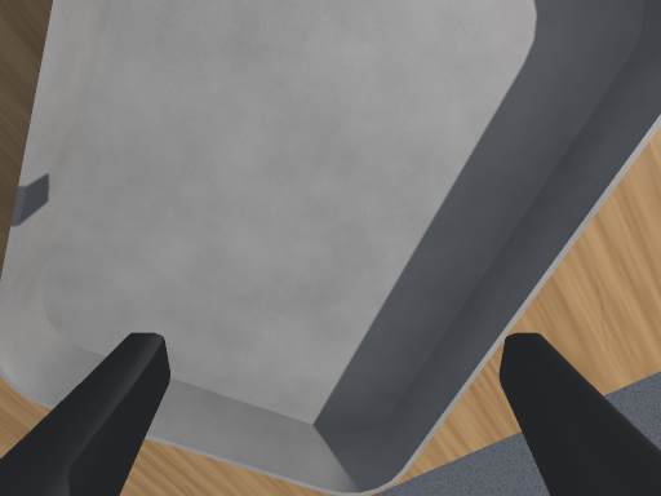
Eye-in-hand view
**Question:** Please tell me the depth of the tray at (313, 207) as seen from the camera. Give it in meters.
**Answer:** 0.254

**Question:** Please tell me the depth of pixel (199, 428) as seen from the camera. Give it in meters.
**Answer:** 0.280

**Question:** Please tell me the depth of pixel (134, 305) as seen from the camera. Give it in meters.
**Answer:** 0.279

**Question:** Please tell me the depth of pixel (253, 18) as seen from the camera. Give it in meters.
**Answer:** 0.216

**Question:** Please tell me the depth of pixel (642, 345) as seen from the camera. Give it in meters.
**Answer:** 0.295

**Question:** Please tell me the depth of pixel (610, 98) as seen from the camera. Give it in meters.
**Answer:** 0.224

